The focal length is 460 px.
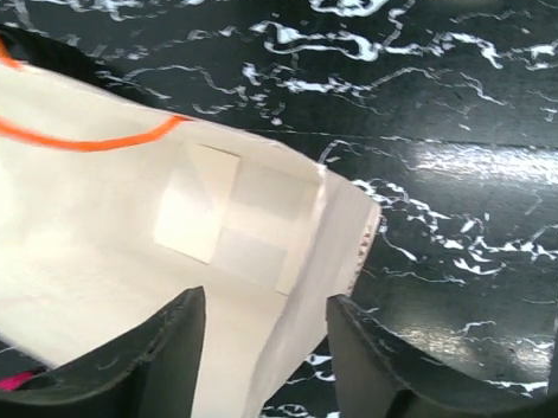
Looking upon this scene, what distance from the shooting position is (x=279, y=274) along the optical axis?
17.43 inches

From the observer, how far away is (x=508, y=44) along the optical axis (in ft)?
1.278

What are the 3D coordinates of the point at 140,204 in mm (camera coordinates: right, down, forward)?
(-136, -4, 452)

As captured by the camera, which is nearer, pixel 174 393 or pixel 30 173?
pixel 174 393

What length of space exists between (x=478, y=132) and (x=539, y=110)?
4.9cm

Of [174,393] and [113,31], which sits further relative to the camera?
[113,31]

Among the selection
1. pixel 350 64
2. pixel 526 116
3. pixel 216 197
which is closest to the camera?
pixel 526 116

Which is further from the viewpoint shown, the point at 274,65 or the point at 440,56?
the point at 274,65

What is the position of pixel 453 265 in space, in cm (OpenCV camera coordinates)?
(15.1, 4.9, 39.9)

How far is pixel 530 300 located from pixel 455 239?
0.078 meters

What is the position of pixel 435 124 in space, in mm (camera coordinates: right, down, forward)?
(134, -72, 405)

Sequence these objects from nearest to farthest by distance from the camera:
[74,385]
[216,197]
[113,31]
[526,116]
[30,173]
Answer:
[74,385] → [30,173] → [526,116] → [216,197] → [113,31]

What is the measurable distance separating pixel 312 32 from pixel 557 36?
7.93 inches

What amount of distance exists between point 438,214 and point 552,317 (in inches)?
4.90

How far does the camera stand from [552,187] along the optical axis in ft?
1.243

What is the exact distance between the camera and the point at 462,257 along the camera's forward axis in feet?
1.304

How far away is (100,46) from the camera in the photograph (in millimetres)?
502

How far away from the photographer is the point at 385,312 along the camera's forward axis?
0.415m

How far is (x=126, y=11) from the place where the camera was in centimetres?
49.3

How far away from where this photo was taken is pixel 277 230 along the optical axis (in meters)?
0.444

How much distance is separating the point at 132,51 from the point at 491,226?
391mm

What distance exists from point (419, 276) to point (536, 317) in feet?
0.324

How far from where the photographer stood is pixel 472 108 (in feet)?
1.303
